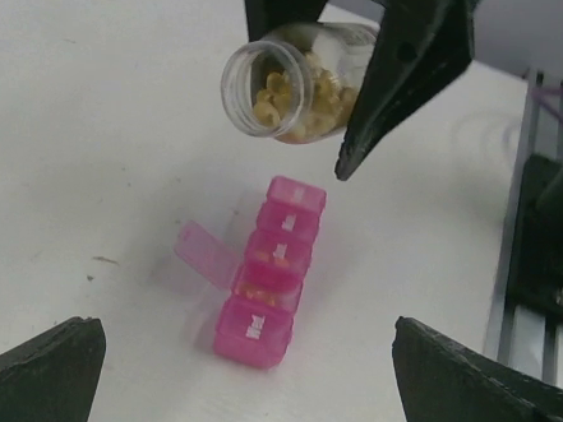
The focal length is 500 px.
Which is at less depth: the bottle at <290, 84> or the pink pill organiser at <262, 282>?
Answer:
The bottle
Planning a pinch grasp on the bottle at <290, 84>: how wide is it? Give it in mm. A rough figure will do.
Answer:
60mm
